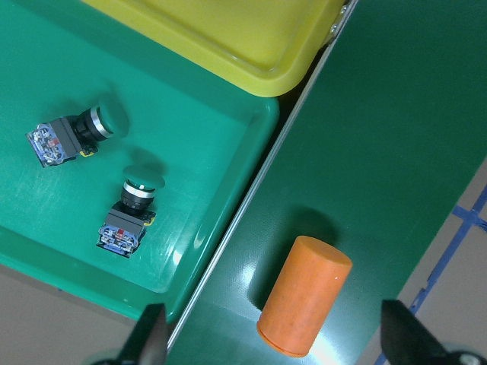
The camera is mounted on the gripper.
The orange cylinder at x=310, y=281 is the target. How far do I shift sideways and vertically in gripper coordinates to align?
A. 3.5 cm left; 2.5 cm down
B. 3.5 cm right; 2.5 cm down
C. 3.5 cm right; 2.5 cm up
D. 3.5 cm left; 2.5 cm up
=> B. 3.5 cm right; 2.5 cm down
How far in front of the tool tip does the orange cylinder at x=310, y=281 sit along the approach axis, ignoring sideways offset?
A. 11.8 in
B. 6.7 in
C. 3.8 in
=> C. 3.8 in
